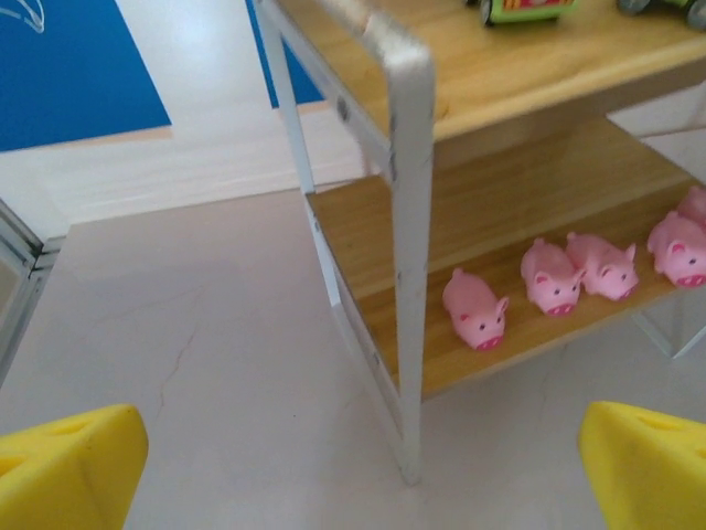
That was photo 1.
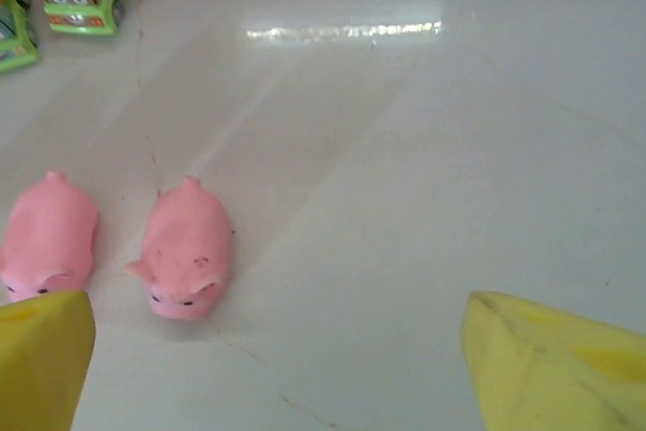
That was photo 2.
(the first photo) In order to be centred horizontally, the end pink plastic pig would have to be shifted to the left.
